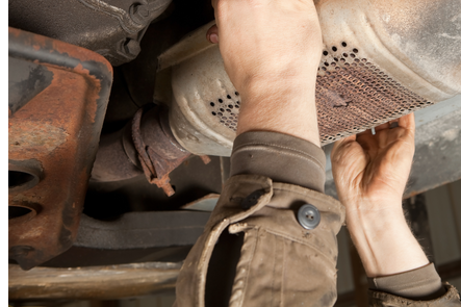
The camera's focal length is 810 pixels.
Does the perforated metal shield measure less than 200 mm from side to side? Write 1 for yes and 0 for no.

1

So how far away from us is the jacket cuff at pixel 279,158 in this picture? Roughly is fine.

672 mm

